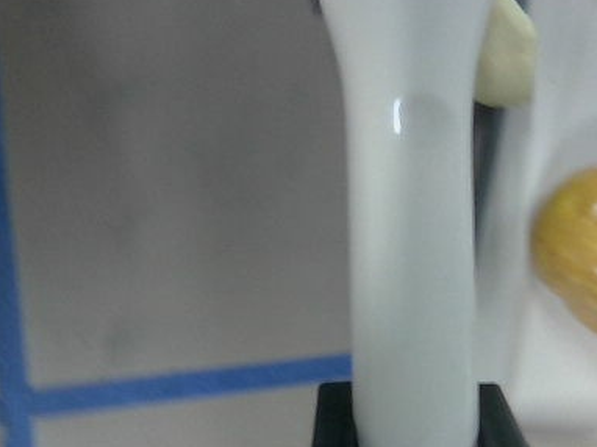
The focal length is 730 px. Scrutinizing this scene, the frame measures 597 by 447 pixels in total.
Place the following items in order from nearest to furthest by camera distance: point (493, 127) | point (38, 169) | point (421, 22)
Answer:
point (421, 22), point (38, 169), point (493, 127)

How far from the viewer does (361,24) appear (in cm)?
13.5

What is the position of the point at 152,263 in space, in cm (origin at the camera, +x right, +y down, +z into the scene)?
(-4.6, 1.3, 23.7)

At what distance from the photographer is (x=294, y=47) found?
24.4cm

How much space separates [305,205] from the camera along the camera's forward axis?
0.816ft

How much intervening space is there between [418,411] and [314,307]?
0.398 ft

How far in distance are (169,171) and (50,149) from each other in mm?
35

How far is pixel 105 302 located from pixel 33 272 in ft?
0.075

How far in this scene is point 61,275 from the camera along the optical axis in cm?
23.0

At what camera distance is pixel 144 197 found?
0.235 metres

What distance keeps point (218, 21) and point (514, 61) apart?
0.099m

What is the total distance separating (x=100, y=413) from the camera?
0.236 metres

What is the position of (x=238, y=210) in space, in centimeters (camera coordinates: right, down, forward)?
(-2.0, -0.4, 24.3)

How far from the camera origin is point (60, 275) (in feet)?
0.755

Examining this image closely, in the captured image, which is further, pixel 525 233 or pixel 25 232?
pixel 525 233

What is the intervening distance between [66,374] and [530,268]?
0.164 meters

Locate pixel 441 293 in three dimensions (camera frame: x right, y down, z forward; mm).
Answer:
(26, 13, 132)

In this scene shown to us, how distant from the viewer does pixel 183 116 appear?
0.777 ft

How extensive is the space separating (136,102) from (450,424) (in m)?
0.148

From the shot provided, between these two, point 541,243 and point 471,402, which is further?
point 541,243

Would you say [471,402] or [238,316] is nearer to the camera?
[471,402]

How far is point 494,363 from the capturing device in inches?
10.51

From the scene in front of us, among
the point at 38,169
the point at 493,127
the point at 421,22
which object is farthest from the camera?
the point at 493,127
